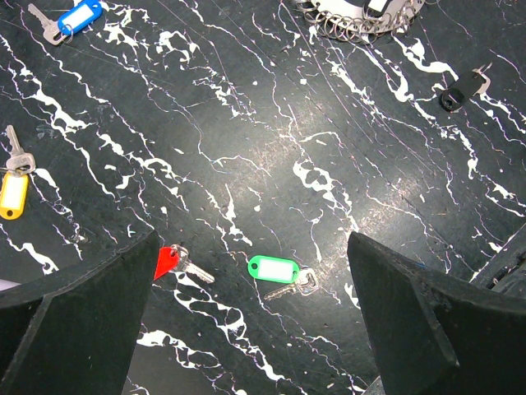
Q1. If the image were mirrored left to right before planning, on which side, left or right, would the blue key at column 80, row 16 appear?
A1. Right.

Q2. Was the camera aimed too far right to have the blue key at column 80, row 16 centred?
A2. Yes.

